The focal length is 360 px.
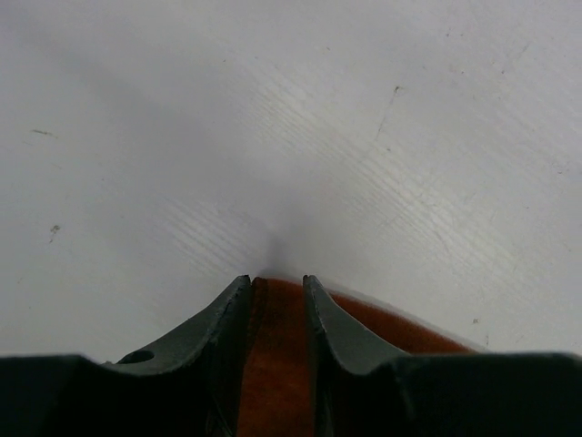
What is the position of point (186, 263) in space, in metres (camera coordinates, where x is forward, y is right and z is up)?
(0.181, -0.056, -0.021)

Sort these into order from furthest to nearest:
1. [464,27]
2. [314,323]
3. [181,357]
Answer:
1. [464,27]
2. [314,323]
3. [181,357]

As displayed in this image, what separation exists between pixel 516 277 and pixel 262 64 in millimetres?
163

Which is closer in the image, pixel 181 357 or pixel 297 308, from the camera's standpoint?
pixel 181 357

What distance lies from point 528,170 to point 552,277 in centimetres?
5.6

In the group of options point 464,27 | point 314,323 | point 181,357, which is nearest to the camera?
point 181,357

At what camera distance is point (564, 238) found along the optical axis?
0.570ft

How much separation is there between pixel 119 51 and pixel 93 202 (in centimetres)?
7.4

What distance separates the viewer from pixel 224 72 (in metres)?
0.166

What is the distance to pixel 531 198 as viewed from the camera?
6.73 inches

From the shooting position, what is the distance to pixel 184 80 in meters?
0.167

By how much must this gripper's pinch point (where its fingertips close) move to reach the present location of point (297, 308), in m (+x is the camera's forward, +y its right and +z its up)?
(0.030, 0.009, -0.019)

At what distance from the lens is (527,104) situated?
0.539 ft

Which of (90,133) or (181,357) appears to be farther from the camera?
(90,133)

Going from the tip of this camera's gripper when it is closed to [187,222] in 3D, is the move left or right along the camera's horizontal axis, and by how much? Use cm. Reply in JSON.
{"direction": "left", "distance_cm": 4.7}

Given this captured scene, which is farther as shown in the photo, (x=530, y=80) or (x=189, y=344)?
(x=530, y=80)

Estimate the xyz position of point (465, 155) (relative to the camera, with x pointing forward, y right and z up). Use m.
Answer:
(0.169, 0.081, 0.032)

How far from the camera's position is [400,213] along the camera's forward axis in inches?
6.84

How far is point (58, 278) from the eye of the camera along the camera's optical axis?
0.604ft

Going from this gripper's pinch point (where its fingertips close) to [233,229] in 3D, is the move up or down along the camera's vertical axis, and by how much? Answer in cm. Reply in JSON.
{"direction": "up", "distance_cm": 2.0}

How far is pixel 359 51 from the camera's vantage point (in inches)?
6.41

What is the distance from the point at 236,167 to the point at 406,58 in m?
0.094

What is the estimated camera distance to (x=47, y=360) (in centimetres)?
3.3

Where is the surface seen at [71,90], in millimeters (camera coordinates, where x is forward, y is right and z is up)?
(169, -109, 63)

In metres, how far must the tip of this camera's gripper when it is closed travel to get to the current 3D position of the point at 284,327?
0.042

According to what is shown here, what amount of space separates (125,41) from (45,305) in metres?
0.142

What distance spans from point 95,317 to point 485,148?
0.709ft
